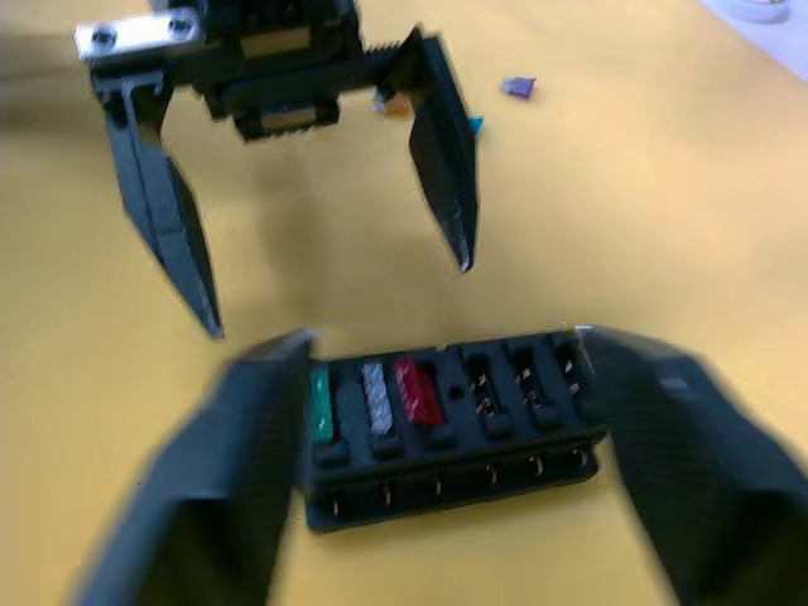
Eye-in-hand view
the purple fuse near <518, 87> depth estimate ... 11 inches.
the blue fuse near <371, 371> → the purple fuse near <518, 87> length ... 9 inches.
